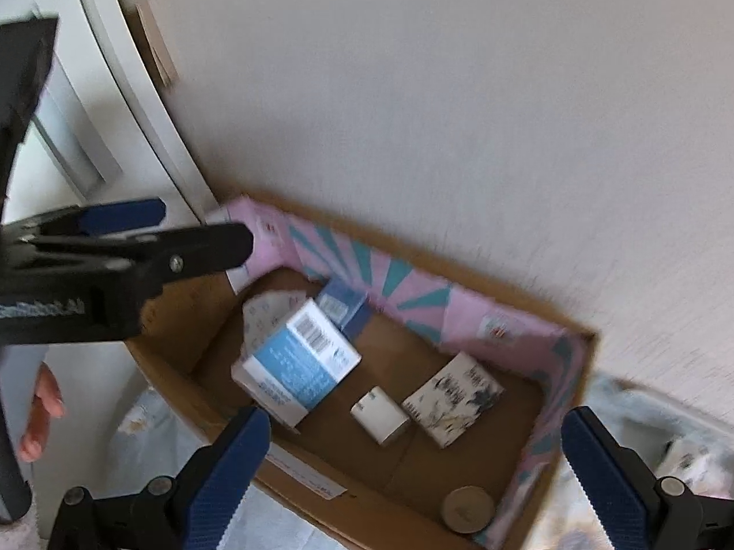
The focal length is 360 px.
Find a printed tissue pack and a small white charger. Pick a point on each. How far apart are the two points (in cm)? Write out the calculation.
Printed tissue pack: at (453, 399), depth ≈ 25.9 cm
Small white charger: at (381, 414), depth ≈ 25.6 cm
Offset in the image plane ≈ 5.5 cm
Depth offset = 25.9 − 25.6 = 0.3 cm
Total distance = √(offset in the image plane² + depth offset²) = √(5.5² + 0.3²) = 5.5 cm
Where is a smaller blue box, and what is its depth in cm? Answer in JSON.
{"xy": [345, 305], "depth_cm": 30.0}
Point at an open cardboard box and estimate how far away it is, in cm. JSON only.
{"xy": [390, 546], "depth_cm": 15.7}
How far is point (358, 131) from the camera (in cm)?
20.1
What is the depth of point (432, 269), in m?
0.239
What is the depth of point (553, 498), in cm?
23.3
